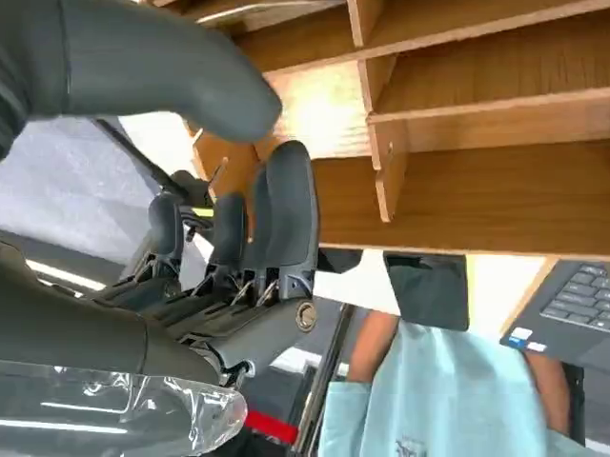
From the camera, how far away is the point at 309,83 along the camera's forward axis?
0.232 meters

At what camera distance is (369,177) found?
0.773 feet

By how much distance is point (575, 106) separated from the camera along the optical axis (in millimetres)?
186

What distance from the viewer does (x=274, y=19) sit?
0.224 m

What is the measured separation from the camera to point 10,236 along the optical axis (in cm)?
392.4

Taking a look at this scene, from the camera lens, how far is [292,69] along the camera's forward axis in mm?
183

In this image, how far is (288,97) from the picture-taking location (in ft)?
0.799

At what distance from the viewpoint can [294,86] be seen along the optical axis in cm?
23.7
